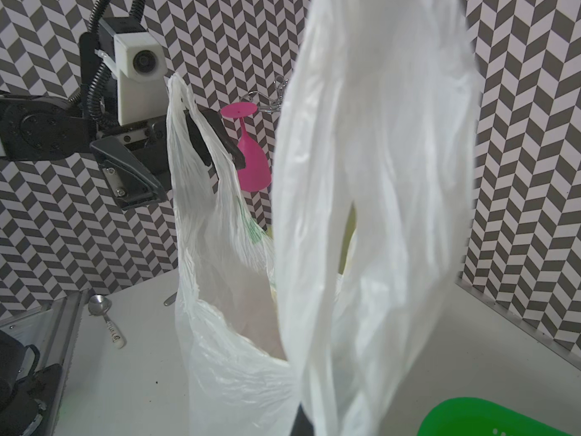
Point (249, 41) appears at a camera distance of 64.1 cm.
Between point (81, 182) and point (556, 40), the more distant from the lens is point (81, 182).
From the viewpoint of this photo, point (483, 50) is 38.2 cm away.
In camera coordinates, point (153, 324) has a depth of 57.8 cm.
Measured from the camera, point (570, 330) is 37.2 cm away.
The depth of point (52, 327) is 60.5 cm.
